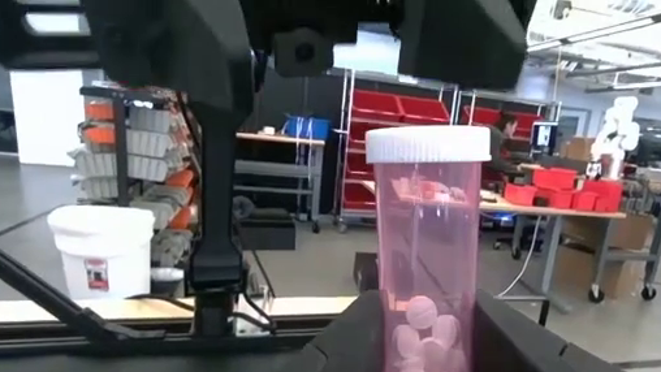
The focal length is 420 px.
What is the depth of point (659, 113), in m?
5.14
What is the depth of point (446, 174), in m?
0.09
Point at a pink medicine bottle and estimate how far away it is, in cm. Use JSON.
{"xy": [427, 272], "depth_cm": 9.0}
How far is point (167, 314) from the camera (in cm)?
67.1
